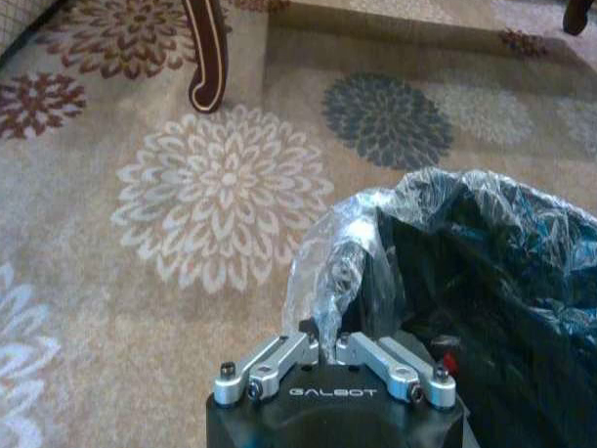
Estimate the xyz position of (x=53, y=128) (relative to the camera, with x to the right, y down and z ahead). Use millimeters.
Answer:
(-544, -158, 709)

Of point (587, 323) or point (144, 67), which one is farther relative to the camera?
point (144, 67)

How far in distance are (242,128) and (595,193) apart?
2.965 ft

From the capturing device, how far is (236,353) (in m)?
0.48

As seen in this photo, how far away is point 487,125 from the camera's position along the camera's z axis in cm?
90.0

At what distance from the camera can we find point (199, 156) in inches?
27.89

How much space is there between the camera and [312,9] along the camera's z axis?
4.012ft

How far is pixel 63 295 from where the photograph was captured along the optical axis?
50.6 centimetres

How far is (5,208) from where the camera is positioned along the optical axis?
584mm

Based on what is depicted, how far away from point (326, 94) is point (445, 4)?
0.91m

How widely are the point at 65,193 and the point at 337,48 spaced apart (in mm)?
839

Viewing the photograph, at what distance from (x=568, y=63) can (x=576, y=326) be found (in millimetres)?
1423

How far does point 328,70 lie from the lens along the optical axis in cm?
97.8

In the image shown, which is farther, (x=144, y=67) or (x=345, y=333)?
(x=144, y=67)

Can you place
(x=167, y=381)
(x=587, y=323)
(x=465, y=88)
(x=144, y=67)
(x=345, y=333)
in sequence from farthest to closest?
(x=465, y=88) > (x=144, y=67) > (x=167, y=381) > (x=587, y=323) > (x=345, y=333)

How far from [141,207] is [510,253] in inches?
23.78

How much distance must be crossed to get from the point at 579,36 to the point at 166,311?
1.85 meters

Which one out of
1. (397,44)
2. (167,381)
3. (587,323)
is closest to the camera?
(587,323)

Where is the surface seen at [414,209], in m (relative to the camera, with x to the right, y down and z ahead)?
(0.082, -0.008, 0.220)

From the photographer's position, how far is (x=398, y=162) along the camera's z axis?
0.77 metres

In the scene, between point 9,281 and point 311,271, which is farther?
point 9,281

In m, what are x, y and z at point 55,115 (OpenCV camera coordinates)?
(-0.558, -0.186, 0.734)

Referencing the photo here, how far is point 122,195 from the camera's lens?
62.9cm
